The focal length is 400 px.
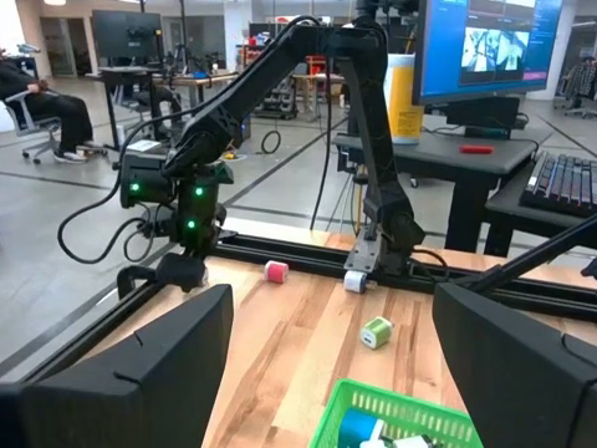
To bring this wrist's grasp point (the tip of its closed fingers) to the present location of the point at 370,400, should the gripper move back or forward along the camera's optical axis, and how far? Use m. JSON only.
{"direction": "forward", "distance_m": 0.300}

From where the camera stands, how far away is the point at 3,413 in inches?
1.38

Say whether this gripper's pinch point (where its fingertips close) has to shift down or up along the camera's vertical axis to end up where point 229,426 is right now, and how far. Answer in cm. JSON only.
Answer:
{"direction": "down", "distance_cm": 19.9}

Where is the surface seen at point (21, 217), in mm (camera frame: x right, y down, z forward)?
(-2161, -53, 3117)

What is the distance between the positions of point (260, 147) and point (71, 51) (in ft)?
9.703

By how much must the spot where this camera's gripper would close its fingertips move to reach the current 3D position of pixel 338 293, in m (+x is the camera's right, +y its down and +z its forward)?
(0.057, 0.095, 0.562)

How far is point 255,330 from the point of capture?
0.580m

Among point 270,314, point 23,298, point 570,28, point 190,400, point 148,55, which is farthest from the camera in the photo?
point 570,28

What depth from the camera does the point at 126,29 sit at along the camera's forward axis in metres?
3.867

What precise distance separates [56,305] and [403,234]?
81.16 inches

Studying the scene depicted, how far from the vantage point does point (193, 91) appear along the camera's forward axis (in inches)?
187.52

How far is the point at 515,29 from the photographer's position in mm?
1086

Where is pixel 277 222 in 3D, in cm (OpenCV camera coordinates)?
(-15.7, -1.4, 308.4)

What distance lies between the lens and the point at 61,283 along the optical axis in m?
2.284

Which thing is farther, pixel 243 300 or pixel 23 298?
pixel 23 298

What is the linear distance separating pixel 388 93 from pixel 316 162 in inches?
145.58

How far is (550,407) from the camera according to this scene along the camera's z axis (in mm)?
64

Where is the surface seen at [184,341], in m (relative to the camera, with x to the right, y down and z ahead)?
(-0.021, 0.021, 0.073)

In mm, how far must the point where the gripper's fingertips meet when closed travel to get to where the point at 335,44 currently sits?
488

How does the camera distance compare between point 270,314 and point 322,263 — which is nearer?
point 270,314

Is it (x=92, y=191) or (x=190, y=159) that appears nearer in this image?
(x=190, y=159)

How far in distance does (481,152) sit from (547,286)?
0.441m

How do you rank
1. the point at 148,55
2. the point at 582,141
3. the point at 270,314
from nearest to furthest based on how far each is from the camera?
the point at 270,314 < the point at 148,55 < the point at 582,141

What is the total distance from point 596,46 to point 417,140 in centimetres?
585.5

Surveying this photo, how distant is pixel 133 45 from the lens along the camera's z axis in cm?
395.2

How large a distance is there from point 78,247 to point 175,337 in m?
2.992

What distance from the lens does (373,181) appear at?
638 mm
